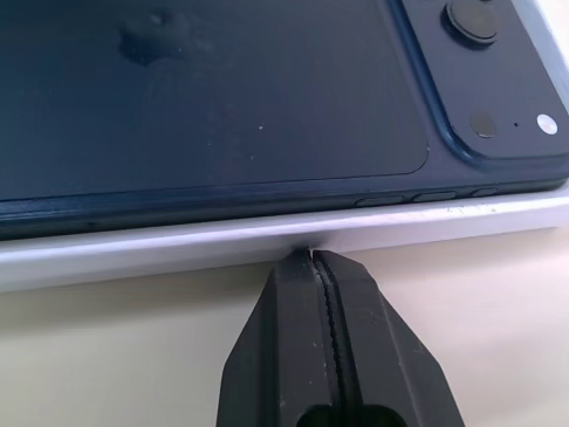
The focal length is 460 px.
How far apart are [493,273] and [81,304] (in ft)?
0.338

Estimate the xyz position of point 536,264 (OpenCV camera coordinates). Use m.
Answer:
(0.071, 0.015, 0.131)

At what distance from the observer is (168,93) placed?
0.089m

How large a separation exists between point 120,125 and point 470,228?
85 mm

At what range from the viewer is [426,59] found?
11.7 centimetres

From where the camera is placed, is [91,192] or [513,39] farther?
[513,39]

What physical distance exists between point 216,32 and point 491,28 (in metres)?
0.077

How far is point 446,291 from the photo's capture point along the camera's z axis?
0.119 meters

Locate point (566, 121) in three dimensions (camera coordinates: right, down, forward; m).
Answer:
(0.074, -0.024, 0.125)

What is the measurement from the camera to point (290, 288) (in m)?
0.074

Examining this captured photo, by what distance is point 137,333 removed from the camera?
9.1 cm

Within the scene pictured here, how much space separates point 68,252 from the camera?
0.075 metres

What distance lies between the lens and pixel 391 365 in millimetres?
62

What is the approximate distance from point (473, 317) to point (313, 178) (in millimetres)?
61

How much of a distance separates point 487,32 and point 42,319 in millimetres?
129

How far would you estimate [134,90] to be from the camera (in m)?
0.087

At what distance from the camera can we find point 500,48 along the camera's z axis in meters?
0.130

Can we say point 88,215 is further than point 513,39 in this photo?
No

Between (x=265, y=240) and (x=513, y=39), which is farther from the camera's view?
(x=513, y=39)

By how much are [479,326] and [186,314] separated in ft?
0.244

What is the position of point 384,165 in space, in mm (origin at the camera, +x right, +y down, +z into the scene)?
(21, -10, 98)
